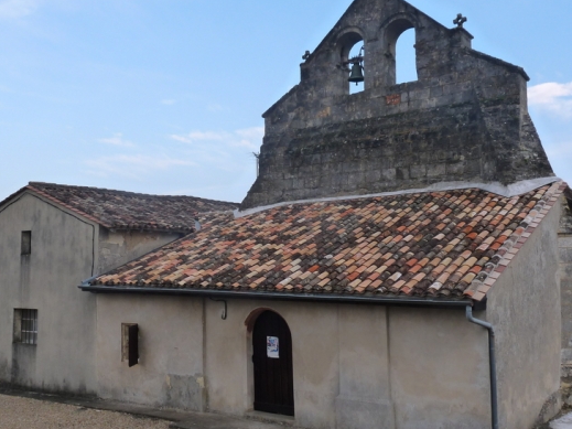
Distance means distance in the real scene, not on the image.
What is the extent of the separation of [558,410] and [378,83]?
24.2 ft

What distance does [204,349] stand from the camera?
10835 mm

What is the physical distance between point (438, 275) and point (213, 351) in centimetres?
455

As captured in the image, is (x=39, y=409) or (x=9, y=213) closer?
(x=39, y=409)

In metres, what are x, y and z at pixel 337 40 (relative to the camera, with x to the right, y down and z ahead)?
(1.17, -3.94, 13.17)

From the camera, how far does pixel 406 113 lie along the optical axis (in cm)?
1233

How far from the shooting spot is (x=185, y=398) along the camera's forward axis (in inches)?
432

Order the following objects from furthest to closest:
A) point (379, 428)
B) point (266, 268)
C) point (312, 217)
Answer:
point (312, 217), point (266, 268), point (379, 428)

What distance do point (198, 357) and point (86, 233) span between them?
13.8ft

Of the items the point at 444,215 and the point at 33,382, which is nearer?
the point at 444,215

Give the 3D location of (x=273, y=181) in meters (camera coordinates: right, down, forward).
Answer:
(-0.30, -0.80, 14.06)

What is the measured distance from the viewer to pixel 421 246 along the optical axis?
9619mm

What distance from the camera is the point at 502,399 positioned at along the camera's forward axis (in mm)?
8282

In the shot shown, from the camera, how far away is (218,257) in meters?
11.6

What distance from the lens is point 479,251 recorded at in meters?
8.84

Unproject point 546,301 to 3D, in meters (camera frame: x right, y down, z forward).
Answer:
(4.65, 1.56, 10.46)

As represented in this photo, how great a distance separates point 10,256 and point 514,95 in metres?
12.1

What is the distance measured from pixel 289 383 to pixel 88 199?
24.0ft

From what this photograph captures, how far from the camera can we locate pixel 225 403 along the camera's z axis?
10.6 meters

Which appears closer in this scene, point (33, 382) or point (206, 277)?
point (206, 277)

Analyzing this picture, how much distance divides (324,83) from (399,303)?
6.75 meters

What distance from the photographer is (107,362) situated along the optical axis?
12.1 metres

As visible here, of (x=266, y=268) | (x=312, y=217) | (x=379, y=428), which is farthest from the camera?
(x=312, y=217)
